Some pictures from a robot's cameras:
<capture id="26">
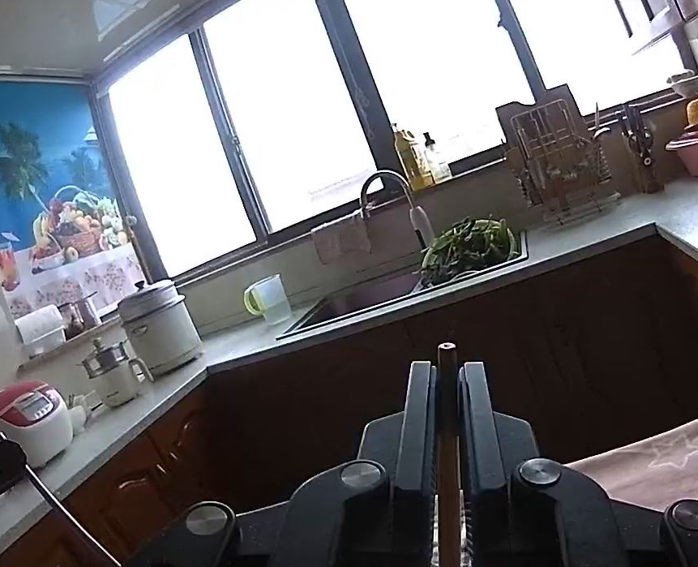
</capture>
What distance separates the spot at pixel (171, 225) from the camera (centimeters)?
242 centimeters.
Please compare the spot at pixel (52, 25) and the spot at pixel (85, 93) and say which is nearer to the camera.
The spot at pixel (52, 25).
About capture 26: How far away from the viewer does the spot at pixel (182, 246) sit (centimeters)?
243 centimeters.
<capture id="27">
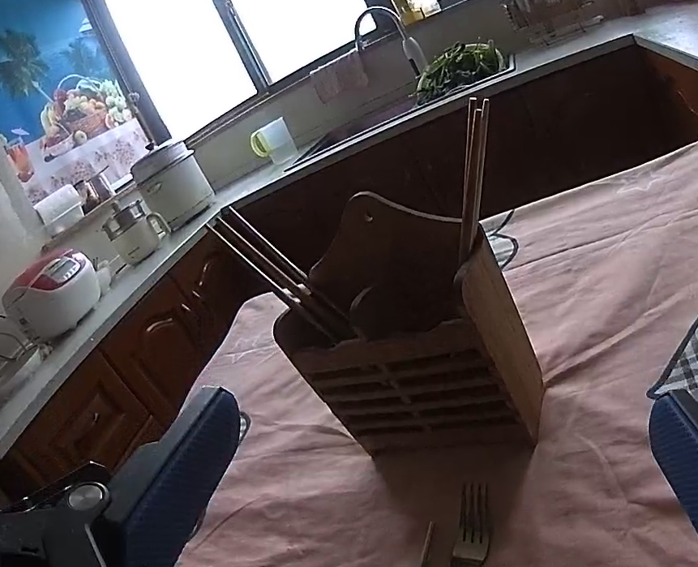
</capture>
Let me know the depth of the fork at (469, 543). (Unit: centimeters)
27 centimeters.
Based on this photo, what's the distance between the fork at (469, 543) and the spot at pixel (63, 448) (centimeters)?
104 centimeters.
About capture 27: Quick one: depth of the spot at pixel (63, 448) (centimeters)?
97 centimeters.
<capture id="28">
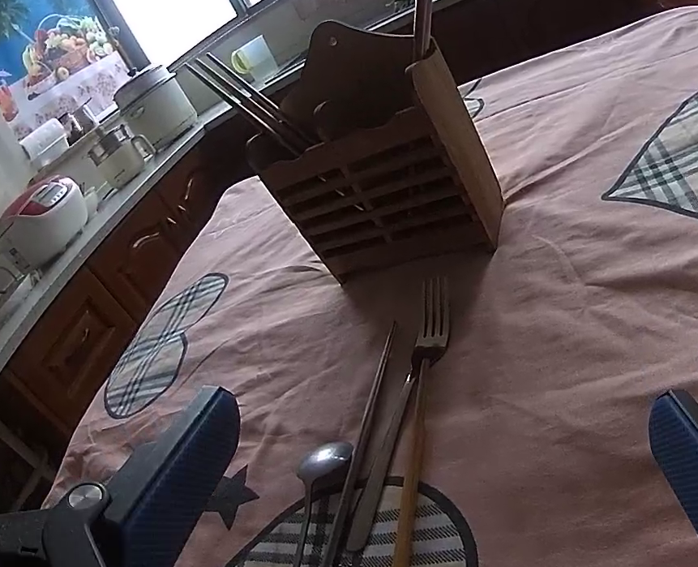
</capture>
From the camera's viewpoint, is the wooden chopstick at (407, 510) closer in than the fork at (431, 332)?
Yes.
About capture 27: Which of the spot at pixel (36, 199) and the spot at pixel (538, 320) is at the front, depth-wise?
The spot at pixel (538, 320).
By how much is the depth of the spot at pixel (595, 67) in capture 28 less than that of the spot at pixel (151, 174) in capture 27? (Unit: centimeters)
127 centimeters.
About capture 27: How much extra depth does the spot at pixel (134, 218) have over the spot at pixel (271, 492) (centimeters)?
122 centimeters.
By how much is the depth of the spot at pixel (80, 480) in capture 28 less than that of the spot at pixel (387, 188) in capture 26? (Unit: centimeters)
143 centimeters.
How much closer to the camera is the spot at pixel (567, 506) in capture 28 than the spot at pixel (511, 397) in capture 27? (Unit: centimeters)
12 centimeters.
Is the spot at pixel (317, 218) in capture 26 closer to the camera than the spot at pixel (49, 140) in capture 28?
No.
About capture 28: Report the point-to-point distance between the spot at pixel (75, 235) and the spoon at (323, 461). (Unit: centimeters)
139 centimeters.
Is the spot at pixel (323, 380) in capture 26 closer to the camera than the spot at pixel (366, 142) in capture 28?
No.
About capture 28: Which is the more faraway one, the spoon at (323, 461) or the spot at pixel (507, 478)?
The spoon at (323, 461).
